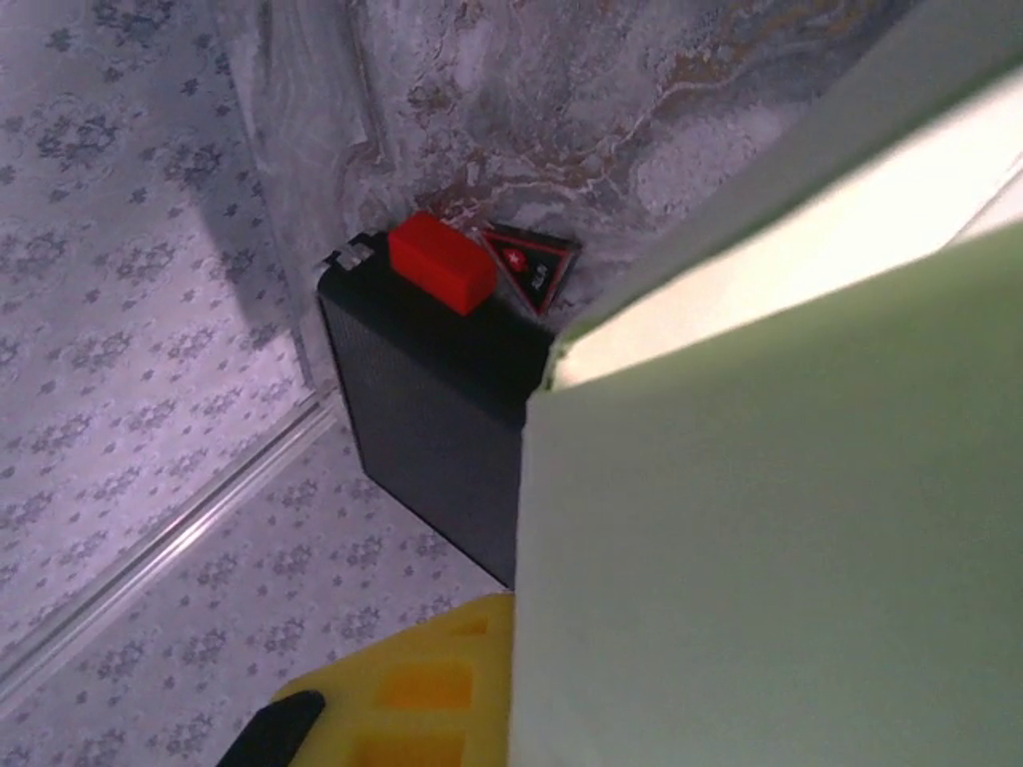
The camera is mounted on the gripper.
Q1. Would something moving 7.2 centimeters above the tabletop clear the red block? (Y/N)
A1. Y

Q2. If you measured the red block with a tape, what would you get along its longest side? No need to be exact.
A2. Looks like 7 centimeters.

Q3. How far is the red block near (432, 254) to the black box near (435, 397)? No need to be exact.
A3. Around 9 centimeters, point to point.

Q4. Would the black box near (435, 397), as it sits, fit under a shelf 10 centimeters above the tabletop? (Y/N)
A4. Y

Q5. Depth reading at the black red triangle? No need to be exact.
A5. I'd say 33 centimeters.

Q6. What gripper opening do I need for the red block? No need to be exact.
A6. Around 4 centimeters, I'd say.

